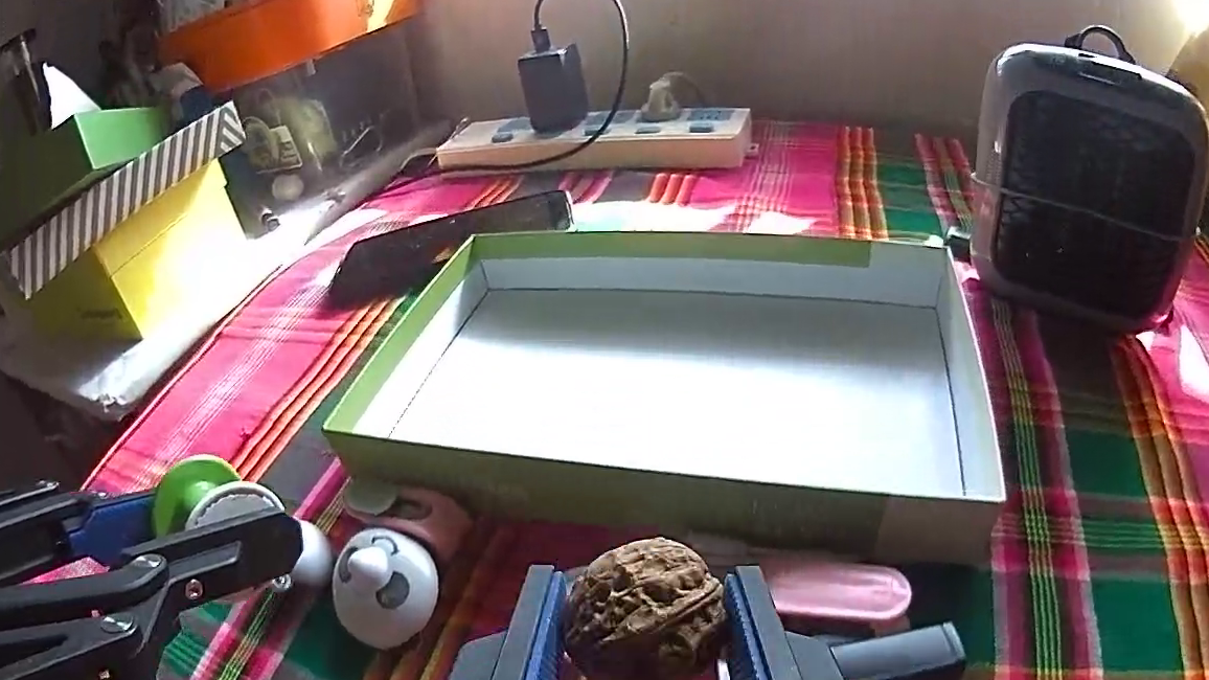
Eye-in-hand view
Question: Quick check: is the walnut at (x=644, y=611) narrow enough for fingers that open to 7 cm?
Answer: Yes.

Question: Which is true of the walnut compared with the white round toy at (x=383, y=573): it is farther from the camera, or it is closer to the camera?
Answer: closer

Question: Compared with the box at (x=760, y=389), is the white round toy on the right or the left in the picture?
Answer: left

